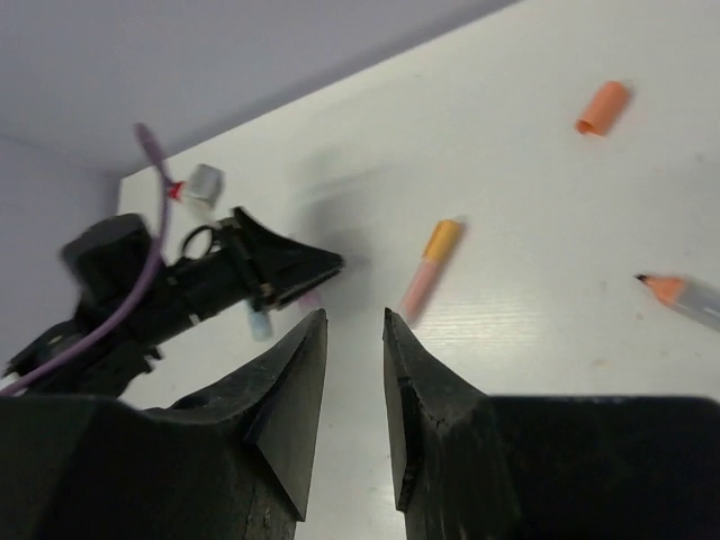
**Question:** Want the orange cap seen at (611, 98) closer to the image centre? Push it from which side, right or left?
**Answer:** Right.

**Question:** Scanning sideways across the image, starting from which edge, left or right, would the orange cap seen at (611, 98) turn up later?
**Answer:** Left.

